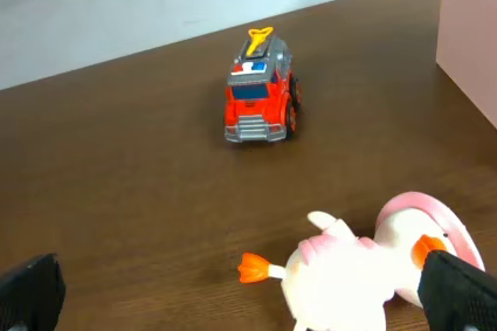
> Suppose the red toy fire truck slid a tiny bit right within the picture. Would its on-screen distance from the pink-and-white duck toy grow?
no
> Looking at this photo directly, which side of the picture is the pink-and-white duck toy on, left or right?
right
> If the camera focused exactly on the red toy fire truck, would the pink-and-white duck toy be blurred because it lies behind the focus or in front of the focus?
in front of the focus
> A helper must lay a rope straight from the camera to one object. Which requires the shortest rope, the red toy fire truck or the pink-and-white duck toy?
the pink-and-white duck toy
